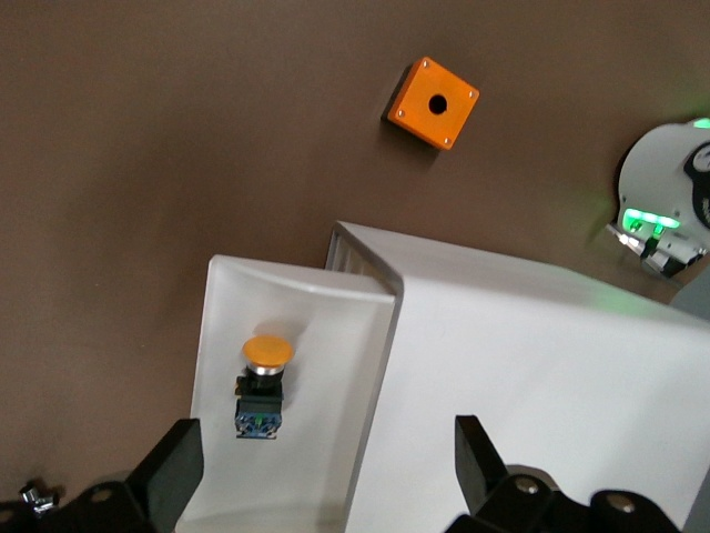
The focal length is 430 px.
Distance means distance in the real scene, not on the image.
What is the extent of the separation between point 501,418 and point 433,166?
13.31 inches

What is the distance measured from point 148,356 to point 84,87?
0.33 m

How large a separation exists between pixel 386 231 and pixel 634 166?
0.36 metres

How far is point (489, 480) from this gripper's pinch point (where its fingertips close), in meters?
0.07

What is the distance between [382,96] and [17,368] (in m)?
0.57

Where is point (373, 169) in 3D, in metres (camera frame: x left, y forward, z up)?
(-0.020, 0.549, 0.126)

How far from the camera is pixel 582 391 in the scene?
0.35m

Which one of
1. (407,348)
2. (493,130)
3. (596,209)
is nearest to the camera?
(407,348)

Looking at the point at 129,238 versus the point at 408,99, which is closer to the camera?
the point at 408,99

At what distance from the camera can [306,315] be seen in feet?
1.11

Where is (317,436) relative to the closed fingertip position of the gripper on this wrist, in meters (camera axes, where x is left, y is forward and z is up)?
(0.024, 0.213, -0.088)

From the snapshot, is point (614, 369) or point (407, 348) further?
point (614, 369)

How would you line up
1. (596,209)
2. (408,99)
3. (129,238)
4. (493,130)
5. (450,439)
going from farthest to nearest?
(596,209) > (493,130) > (129,238) > (408,99) > (450,439)

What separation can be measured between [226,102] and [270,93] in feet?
0.17

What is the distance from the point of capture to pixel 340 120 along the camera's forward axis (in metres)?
0.52

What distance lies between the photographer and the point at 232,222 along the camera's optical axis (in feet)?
1.75

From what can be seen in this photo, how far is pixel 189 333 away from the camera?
562mm

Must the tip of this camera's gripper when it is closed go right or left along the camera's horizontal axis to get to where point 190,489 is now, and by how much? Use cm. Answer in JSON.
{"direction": "left", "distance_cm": 4.3}

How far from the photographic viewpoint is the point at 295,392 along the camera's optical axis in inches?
14.10

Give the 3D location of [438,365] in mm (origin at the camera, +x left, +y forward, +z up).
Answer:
(-58, 309, -70)

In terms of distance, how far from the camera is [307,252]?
563 millimetres

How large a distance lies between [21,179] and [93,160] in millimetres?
79

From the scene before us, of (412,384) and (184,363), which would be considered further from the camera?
(184,363)

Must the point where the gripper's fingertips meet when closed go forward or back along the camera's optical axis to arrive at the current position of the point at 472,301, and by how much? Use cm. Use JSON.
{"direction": "forward", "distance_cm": 13.8}

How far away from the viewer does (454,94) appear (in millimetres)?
483

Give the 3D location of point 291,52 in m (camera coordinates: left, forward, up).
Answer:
(0.076, 0.490, 0.247)

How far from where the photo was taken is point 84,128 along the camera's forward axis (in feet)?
1.54
